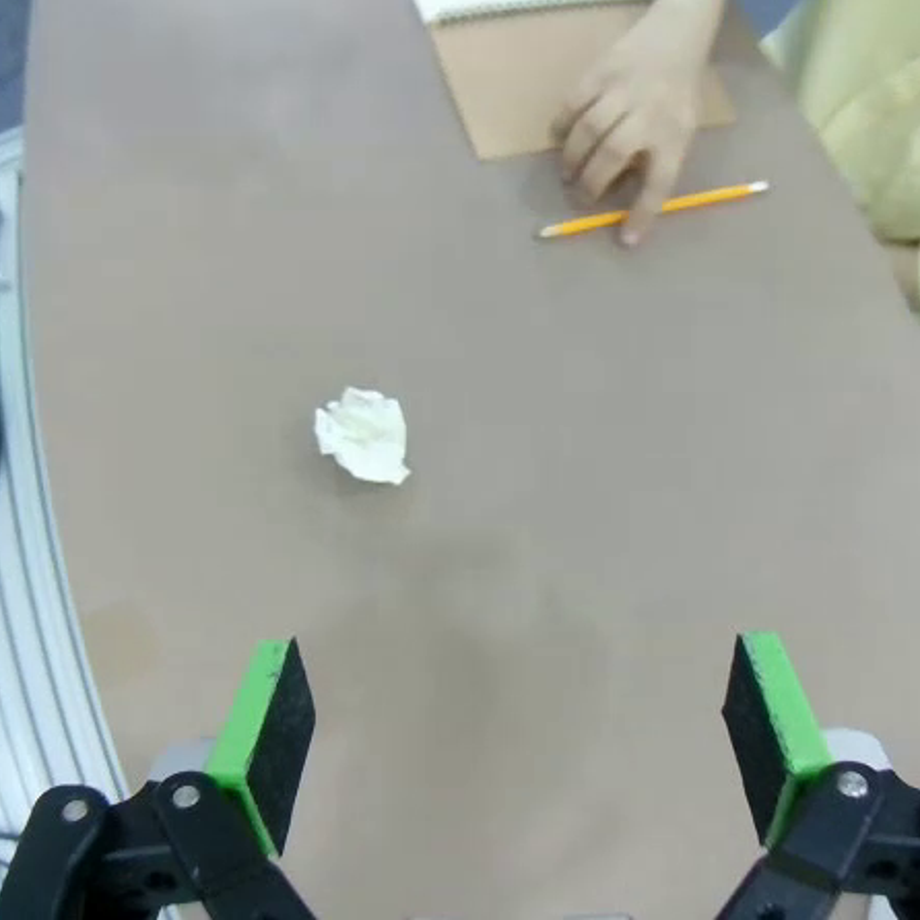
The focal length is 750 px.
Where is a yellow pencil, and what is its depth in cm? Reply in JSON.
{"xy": [733, 192], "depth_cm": 49.9}
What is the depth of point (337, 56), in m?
0.489
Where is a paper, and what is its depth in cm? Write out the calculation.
Location: (362, 425)
Edge pixels: (316, 436), (405, 436)
Size in the image = 405 − 316 = 89 px
Actual size ≈ 4.9 cm
Distance from the camera = focal length × actual size ÷ size in the image = 750 × 4.9 ÷ 89 = 41.3 cm
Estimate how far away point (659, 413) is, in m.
0.455
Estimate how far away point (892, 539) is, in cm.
45.9
